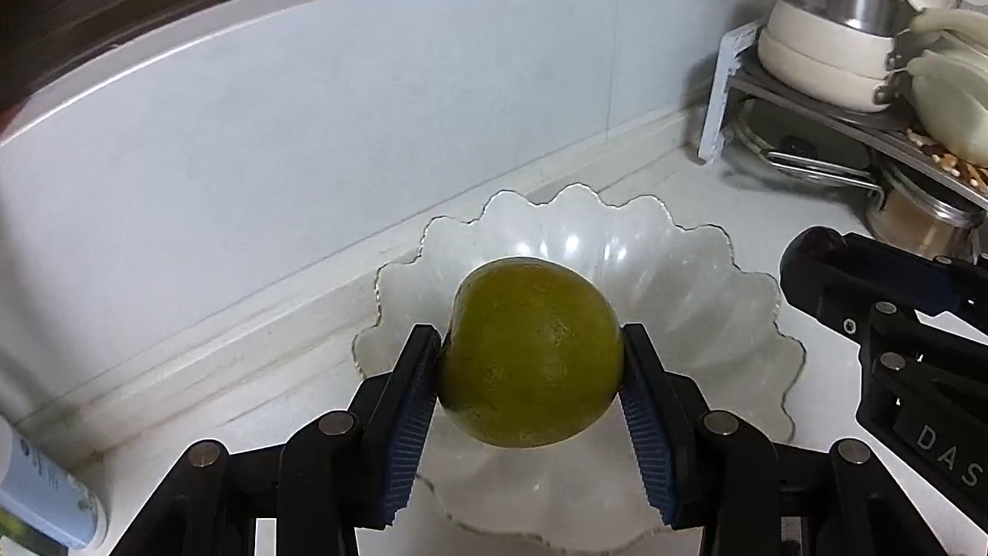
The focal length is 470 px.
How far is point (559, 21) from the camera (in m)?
0.37
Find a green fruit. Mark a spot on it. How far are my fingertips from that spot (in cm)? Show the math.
Where the fingertips would meet: at (526, 337), depth ≈ 13.1 cm
Green fruit: at (534, 352), depth ≈ 9.4 cm
Forward = object depth - fingertip depth = 9.4 - 13.1 = -3.7 cm
Right of the fingertips ≈ 0.2 cm
Down from the fingertips ≈ -0.7 cm
Total distance = √(forward² + right² + down²) = √((-3.7)² + 0.2² + (-0.7)²) = 3.8 cm
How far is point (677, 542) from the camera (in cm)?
22.1
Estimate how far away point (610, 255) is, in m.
0.38
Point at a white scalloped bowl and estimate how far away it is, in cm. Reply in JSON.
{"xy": [576, 496], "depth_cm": 23.7}
